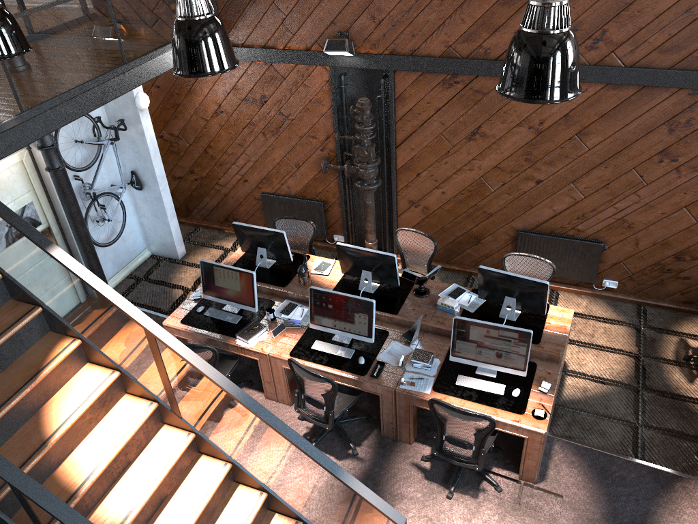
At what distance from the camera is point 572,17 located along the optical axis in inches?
239

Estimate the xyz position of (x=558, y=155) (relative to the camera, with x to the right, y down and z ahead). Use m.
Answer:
(2.40, -1.22, 6.91)

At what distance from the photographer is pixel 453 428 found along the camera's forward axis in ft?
17.1

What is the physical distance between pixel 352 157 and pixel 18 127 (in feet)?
13.4

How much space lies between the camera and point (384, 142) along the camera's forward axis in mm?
7698

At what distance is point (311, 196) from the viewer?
28.2 ft

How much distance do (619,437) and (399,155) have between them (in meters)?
4.09

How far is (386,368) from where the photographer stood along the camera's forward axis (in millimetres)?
5879

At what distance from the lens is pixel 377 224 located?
8724 millimetres

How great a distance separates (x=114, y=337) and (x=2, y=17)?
2.57 m

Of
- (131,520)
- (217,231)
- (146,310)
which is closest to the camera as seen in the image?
(131,520)

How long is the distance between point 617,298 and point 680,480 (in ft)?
8.58

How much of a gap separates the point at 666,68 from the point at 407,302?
11.5ft

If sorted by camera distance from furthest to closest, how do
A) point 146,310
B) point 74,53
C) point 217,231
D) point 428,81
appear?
1. point 217,231
2. point 146,310
3. point 428,81
4. point 74,53

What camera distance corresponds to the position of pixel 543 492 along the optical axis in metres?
5.47

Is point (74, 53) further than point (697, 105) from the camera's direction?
No

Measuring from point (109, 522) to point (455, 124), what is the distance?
215 inches

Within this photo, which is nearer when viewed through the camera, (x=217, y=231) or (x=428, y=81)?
(x=428, y=81)

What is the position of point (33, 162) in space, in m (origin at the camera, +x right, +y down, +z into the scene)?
(-3.71, -1.17, 7.09)

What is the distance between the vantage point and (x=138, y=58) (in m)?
6.39

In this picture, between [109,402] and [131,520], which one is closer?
[131,520]

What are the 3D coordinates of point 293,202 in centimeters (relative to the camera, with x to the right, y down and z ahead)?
(-80, -85, 869)

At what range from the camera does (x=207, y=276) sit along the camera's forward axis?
6670mm
